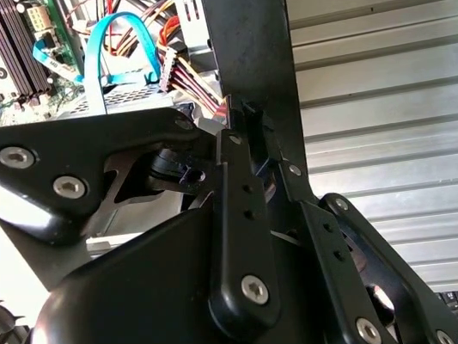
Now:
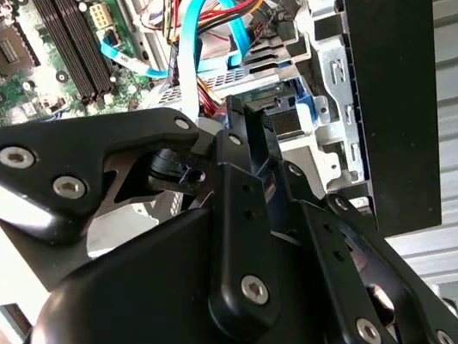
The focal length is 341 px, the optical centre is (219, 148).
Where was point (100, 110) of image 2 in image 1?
[36, 109]
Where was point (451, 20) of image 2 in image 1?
[376, 53]
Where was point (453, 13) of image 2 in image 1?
[378, 47]
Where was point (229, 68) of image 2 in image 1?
[148, 83]
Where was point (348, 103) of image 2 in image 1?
hidden
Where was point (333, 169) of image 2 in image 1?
hidden
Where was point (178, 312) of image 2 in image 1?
on the gripper
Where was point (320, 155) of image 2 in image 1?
hidden
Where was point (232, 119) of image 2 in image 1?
on the gripper
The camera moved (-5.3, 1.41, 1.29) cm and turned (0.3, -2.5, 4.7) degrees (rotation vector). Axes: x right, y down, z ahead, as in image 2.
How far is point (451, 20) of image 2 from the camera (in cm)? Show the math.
Match in image 1: (376, 53)
Lens distortion: small
Corrected for the turn = (376, 53) rotated by (-0.3, 2.5, -4.7) degrees = (386, 40)
Disparity in x = 386 - 451 = -65 px
Pixels from centre = 386 - 219 = 167 px
Depth = (focal length * move right - pixels from centre * move ahead) / disparity = (341 * (-5.3) - 167 * 1.29) / (-65) = (-1807.3 - 215.43) / (-65) = -2022.73 / (-65) = 31.1 cm
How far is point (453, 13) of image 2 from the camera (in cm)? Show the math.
Match in image 1: (378, 47)
Lens distortion: small
Corrected for the turn = (378, 47) rotated by (-0.3, 2.5, -4.7) degrees = (387, 33)
Disparity in x = 387 - 453 = -66 px
Pixels from centre = 387 - 219 = 168 px
Depth = (focal length * move right - pixels from centre * move ahead) / disparity = (341 * (-5.3) - 168 * 1.29) / (-66) = (-1807.3 - 216.72) / (-66) = -2024.02 / (-66) = 30.7 cm
